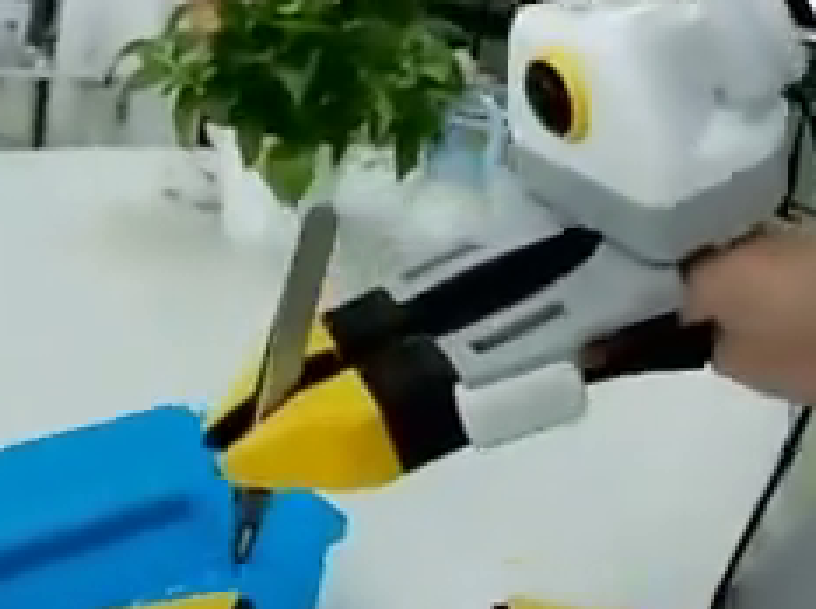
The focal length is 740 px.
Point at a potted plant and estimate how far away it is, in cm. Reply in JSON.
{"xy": [306, 71], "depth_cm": 71.2}
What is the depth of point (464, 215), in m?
0.886
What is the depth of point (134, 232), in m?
0.806
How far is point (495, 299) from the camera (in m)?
0.226
